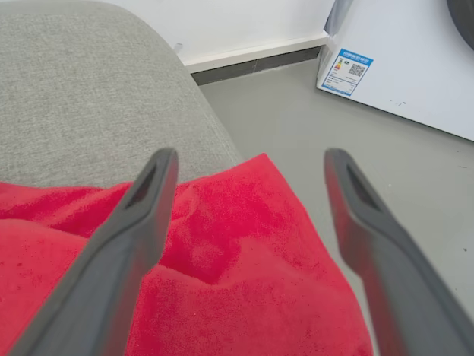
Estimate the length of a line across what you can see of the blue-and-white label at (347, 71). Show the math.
True size ≈ 9.6 cm
Edge pixels: (336, 92), (357, 54)
Size in the image = sqrt((357 - 336)^2 + (92 - 54)^2) = 43 px
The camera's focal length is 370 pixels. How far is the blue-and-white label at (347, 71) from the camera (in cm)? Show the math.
Depth = focal length * true size / size in the image = 370 * 9.6 / 43 = 82.6 cm
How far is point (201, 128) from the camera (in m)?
0.275
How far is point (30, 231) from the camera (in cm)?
15.1
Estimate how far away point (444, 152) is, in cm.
80.9
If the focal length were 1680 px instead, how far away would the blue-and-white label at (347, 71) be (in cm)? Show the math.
Depth = focal length * true size / size in the image = 1680 * 9.6 / 43 = 375.1 cm
